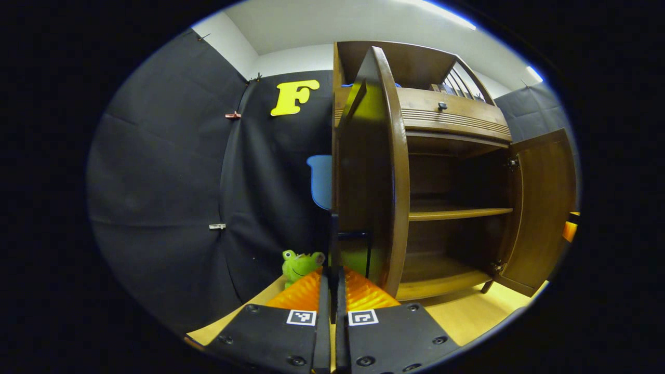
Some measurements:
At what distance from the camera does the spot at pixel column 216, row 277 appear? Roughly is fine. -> 62 centimetres
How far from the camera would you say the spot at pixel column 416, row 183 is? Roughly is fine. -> 70 centimetres
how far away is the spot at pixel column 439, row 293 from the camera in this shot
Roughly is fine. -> 33 centimetres
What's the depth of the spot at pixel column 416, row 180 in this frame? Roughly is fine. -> 70 centimetres
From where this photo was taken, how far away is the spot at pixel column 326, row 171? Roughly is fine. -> 83 centimetres
